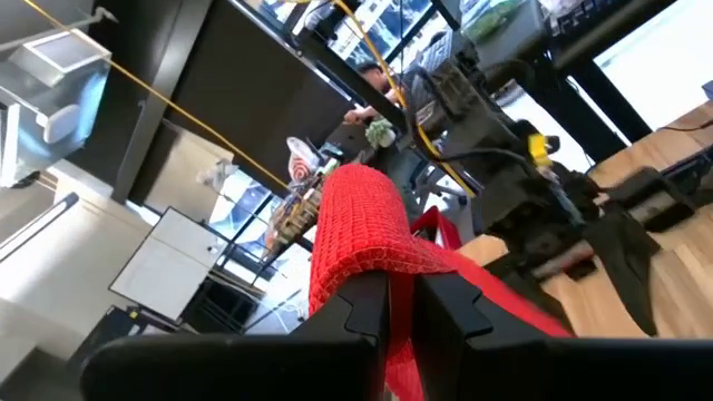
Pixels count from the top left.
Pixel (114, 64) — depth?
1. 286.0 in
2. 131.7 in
2
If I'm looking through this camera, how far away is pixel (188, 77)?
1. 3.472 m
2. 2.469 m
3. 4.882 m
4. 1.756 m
1
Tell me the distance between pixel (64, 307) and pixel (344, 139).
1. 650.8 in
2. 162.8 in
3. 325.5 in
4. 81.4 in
2
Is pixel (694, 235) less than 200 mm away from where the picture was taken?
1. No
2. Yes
1
